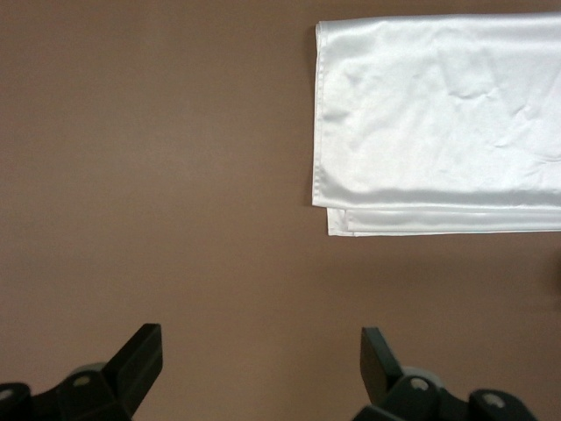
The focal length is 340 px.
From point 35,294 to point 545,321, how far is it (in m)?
0.931

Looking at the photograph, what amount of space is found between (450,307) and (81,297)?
0.675 metres

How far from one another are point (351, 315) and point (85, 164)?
1.792 ft

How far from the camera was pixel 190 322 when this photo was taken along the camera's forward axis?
2.037 feet

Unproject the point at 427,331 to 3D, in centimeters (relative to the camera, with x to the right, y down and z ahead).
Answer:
(26.1, 21.3, 61.1)

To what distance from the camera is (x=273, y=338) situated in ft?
2.033

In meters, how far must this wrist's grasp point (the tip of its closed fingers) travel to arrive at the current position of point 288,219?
0.439

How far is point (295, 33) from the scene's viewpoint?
22.48 inches

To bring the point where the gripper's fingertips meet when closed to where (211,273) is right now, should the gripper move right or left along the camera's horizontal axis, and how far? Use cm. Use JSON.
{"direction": "left", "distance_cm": 11.8}

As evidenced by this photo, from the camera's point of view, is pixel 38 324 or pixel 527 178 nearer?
pixel 527 178

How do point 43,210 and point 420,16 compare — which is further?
point 43,210

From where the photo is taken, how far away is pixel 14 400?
0.095 meters

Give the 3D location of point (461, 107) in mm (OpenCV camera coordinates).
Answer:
(302, -181, 571)

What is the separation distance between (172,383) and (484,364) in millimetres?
577

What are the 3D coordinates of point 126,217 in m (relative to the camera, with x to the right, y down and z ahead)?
(-0.281, 0.007, 0.607)

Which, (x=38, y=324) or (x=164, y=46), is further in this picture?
(x=38, y=324)

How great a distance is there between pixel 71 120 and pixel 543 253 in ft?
2.838

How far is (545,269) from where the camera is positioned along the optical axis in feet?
1.953

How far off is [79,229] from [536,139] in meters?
0.816

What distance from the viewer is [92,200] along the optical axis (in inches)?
23.84

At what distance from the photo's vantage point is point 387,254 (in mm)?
600

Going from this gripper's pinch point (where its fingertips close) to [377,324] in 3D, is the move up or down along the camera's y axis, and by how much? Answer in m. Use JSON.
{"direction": "down", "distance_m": 0.136}

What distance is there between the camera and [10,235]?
2.016 ft

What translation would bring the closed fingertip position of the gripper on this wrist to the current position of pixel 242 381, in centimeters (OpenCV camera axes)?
(-6.6, 24.8, 46.4)

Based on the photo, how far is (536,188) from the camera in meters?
0.577
